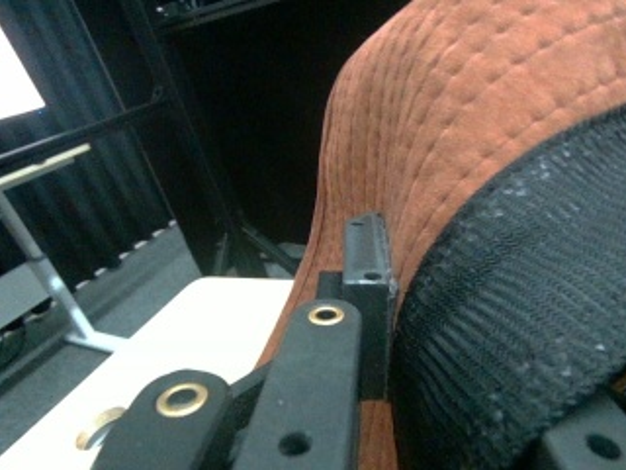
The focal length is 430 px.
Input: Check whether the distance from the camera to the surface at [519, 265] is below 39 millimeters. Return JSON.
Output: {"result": false}
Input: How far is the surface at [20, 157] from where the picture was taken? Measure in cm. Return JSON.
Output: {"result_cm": 116.8}
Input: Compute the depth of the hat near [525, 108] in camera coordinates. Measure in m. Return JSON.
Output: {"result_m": 0.092}
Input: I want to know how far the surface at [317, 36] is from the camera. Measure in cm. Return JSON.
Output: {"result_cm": 111.3}
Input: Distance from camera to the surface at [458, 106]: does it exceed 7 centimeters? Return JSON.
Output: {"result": true}
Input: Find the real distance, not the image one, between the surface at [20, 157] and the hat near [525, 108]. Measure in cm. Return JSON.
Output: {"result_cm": 135.4}
